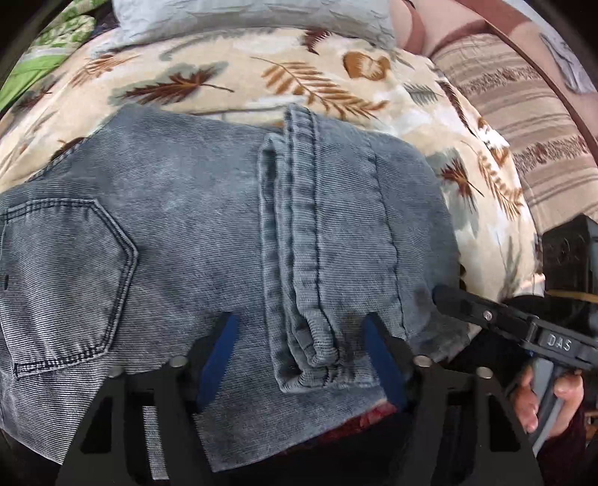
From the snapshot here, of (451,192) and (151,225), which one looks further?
(451,192)

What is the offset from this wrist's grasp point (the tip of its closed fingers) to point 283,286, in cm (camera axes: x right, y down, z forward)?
(-0.7, -1.8, -0.6)

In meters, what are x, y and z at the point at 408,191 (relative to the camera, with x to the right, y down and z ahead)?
(0.089, -0.052, 0.164)

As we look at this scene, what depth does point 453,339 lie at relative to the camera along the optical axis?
0.154 metres

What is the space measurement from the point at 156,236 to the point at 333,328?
0.112 metres

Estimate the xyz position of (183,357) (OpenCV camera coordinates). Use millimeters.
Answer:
(-44, 38, 73)

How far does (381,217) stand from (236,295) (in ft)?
0.345

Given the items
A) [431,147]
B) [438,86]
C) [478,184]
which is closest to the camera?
[431,147]

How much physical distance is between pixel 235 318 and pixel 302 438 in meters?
0.079

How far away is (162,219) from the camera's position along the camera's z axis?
0.118m

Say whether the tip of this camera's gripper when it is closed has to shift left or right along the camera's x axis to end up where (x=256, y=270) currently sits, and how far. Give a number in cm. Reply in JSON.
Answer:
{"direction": "left", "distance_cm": 2.3}

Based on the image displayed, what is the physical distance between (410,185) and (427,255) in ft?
0.195

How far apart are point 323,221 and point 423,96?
41.3 centimetres

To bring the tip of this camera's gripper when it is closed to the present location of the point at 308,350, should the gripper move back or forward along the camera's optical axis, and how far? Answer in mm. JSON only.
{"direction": "back", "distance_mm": 20}

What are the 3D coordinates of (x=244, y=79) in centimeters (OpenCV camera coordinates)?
(-6.1, -20.2, 19.9)

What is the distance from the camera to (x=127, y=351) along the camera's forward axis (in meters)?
0.089

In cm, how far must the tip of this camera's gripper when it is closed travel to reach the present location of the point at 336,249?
4.5

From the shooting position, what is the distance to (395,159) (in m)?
0.166

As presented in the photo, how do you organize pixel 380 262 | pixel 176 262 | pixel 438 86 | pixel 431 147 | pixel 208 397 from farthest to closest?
1. pixel 438 86
2. pixel 431 147
3. pixel 380 262
4. pixel 176 262
5. pixel 208 397

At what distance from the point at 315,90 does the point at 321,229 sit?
0.206 m

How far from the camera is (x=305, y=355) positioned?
111 millimetres

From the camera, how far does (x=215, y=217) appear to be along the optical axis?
126 millimetres

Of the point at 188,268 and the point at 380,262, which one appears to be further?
the point at 380,262

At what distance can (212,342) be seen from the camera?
0.084 m

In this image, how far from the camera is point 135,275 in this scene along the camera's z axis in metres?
0.104

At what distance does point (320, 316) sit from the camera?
0.116m
